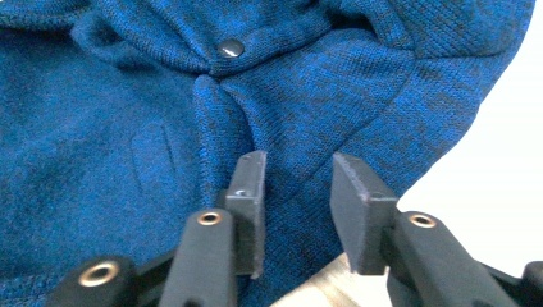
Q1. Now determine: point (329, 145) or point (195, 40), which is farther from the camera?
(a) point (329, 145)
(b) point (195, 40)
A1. (b)

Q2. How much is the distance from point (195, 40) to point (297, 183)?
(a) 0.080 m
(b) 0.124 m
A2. (a)

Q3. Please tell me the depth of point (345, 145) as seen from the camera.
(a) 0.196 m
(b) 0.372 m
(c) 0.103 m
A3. (c)

